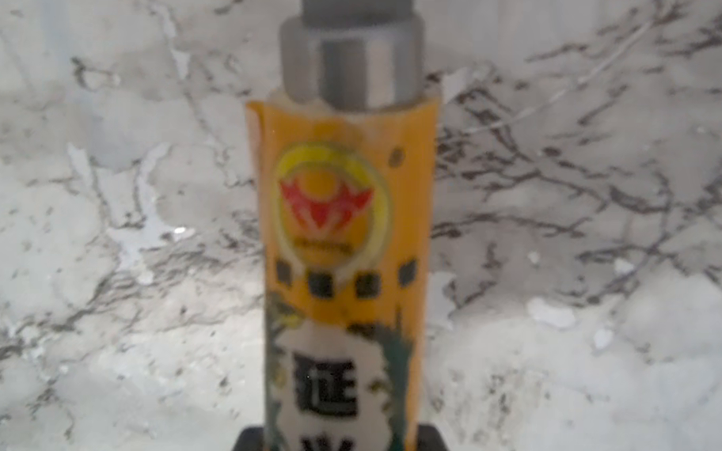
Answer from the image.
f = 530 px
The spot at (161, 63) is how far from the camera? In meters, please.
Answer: 0.093 m
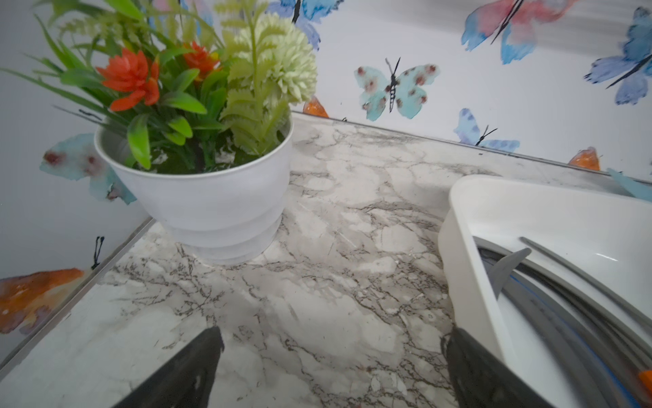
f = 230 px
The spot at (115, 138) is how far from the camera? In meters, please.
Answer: 0.147 m
